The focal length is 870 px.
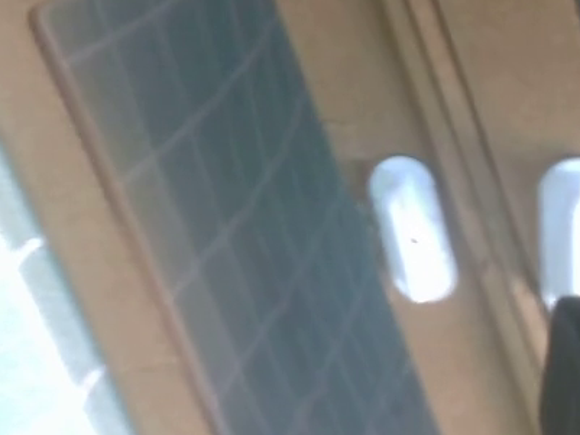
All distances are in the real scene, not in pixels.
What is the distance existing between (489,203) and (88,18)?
11.6 cm

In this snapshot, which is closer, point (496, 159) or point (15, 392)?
point (496, 159)

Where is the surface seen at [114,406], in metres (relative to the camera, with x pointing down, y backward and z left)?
(0.066, -0.304, 0.060)

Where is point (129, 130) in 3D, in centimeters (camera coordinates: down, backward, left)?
(-2.5, -24.6, 4.5)

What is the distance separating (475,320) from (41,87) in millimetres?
136

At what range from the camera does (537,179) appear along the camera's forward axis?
199 millimetres

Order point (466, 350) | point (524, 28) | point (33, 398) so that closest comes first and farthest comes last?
point (524, 28) < point (466, 350) < point (33, 398)

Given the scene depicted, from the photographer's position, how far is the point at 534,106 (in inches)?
7.60

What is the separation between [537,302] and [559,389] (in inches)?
4.26

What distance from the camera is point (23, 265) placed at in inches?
11.22

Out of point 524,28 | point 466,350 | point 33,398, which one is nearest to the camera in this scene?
point 524,28

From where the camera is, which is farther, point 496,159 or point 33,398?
point 33,398

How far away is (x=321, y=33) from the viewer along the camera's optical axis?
8.33 inches

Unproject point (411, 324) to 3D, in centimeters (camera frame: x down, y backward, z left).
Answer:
(2.8, -23.3, -3.2)

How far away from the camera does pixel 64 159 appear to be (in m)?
0.257

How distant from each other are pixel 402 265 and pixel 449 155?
0.032 metres

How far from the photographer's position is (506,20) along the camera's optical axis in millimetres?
189

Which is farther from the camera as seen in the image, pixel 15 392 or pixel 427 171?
pixel 15 392

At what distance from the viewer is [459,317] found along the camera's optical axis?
0.226 metres

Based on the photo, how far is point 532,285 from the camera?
8.35 inches

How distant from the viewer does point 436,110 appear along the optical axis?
20.6 centimetres
